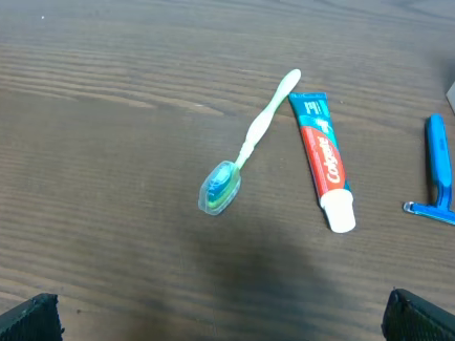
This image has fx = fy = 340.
(1) Assuming the lens faces south, is the toothbrush at <220, 187> east or west of the blue Gillette razor at <437, 211>?
Solution: East
(2) Turning the image 90 degrees counterclockwise, in which half would the blue Gillette razor at <437, 211> land, bottom or top?
Solution: Top
